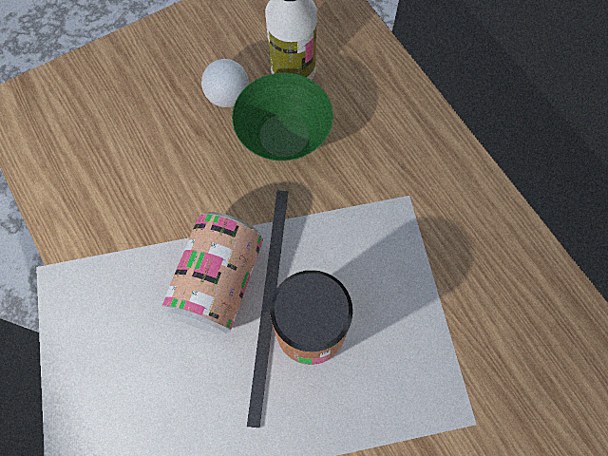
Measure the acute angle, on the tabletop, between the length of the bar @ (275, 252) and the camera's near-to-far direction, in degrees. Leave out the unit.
6

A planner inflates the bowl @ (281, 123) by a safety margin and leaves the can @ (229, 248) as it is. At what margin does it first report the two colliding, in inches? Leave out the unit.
3.2

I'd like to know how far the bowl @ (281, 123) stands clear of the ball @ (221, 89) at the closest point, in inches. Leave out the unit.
0.5

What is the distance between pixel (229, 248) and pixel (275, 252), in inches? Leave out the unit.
3.1

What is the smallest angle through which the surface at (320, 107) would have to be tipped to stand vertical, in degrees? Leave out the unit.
31

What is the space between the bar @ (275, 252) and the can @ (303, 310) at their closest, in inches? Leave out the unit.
0.2

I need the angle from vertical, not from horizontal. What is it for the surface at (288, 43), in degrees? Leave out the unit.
0

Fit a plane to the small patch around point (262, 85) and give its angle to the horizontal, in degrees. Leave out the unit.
62

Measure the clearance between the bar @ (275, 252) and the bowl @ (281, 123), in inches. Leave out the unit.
1.4

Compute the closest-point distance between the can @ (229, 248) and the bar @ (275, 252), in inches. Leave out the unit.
0.6

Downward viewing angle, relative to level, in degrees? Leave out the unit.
70

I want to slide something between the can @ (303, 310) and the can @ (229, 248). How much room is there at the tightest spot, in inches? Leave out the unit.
1.5

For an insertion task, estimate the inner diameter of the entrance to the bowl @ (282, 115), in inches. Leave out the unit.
4.4

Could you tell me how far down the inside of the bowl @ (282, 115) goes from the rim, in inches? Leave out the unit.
1.8

